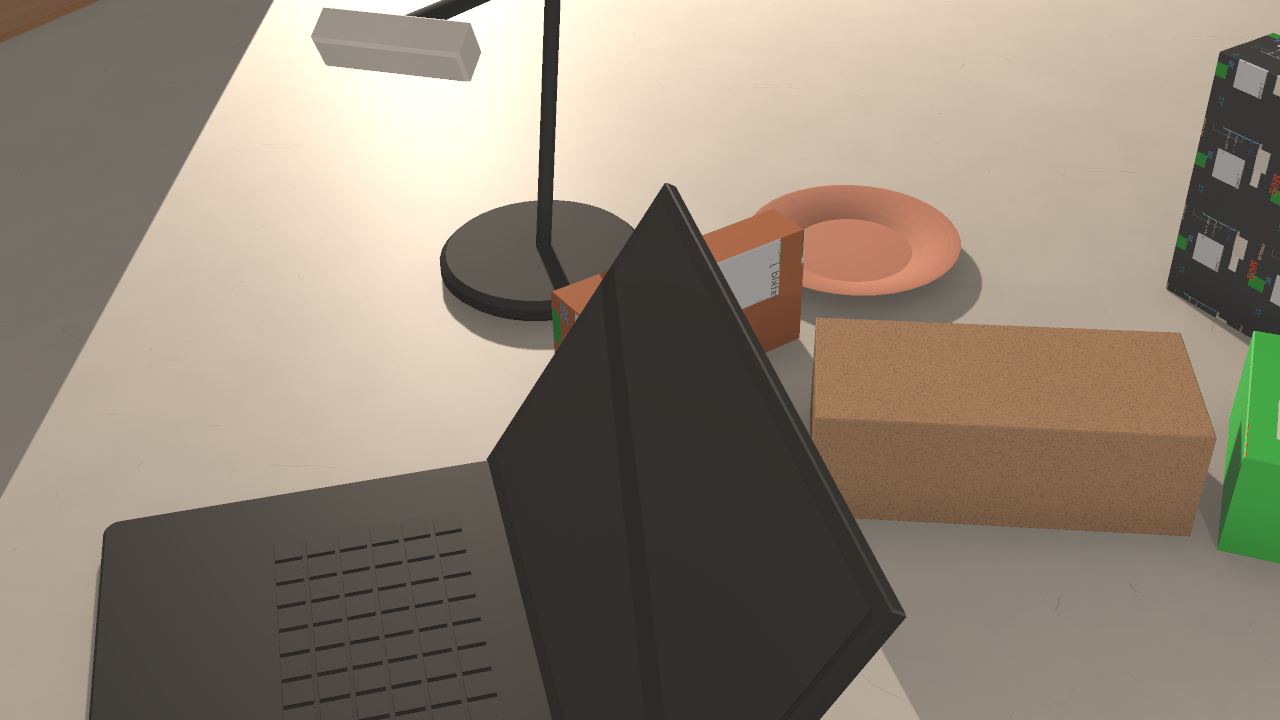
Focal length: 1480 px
Q1. What's the distance from my viewpoint to the box @ (x=1011, y=425) in centimeters? Round it. Number only.
A1. 86

Q2. Camera distance of pixel (x=169, y=40) in centimeters? Round it. Number only.
A2. 152

Q3. Tell me the distance from the viewpoint to the plate @ (x=868, y=239). [centimeters] Round it. Number only.
A3. 117

Q4. Which sits further from the lens, pixel (x=224, y=379) or pixel (x=533, y=530)?
A4. pixel (x=224, y=379)

Q5. What depth would a depth sensor at the camera report for pixel (x=1175, y=259) in centimeters? Round it. Number only.
A5. 109

Q6. How far away from the viewer does pixel (x=712, y=699) sit in centimeters? Round it. Number only.
A6. 66

Q7. At what distance from the camera does pixel (x=179, y=524) appear in centimeters? Round it. Number only.
A7. 90

